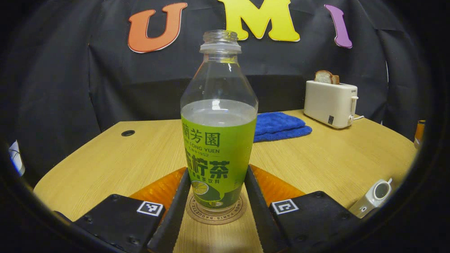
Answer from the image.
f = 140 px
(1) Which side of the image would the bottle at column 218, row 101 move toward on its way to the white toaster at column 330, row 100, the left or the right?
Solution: right
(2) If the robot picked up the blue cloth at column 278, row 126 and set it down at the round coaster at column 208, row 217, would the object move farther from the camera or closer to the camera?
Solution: closer
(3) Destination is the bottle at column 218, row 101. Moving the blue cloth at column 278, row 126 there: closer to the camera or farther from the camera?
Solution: closer
